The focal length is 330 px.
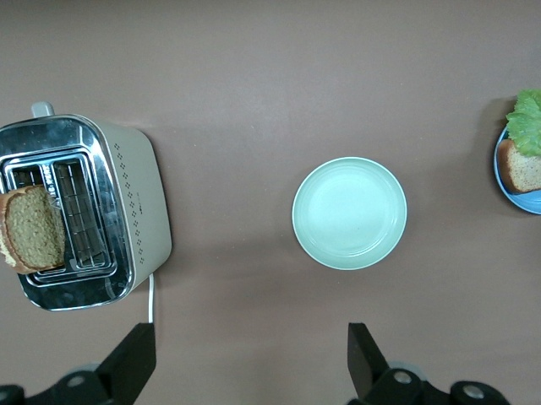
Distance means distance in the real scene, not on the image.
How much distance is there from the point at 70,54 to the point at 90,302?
0.425 m

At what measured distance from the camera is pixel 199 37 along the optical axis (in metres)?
0.553

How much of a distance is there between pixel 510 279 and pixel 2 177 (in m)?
0.821

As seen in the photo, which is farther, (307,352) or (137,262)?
(307,352)

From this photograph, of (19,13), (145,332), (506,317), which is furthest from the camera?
(506,317)

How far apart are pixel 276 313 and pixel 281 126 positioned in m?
0.344

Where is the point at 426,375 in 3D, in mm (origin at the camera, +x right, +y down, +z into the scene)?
(297, 328, 629)

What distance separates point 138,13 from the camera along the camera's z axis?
0.549 meters

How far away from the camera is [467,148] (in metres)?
0.573

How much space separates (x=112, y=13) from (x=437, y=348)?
33.17 inches

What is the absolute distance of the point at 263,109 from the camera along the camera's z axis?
0.568 m

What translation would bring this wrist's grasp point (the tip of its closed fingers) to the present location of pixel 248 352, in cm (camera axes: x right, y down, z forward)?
(-3.7, 21.9, 46.3)

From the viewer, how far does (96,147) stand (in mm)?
401

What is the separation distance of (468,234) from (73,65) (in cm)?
76.2

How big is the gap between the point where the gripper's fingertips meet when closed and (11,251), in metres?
0.355

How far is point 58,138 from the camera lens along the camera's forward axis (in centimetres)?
39.5

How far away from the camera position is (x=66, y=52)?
0.558 m

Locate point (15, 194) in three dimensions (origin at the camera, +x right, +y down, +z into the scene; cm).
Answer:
(-30.4, -1.4, 38.2)

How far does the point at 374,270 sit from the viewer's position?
23.75 inches

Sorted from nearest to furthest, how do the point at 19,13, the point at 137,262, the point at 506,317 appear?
the point at 137,262 < the point at 19,13 < the point at 506,317

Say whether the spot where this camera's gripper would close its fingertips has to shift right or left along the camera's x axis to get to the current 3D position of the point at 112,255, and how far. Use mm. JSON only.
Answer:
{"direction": "left", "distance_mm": 196}

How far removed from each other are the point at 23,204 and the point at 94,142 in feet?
0.364

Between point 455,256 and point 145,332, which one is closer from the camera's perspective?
point 145,332

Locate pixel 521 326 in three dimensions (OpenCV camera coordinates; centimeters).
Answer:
(47.0, 22.7, 61.4)

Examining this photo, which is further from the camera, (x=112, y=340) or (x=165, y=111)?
(x=112, y=340)

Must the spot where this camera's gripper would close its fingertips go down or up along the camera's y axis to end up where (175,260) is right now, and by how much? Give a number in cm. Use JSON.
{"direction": "down", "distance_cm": 3.8}

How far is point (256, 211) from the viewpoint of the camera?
592mm
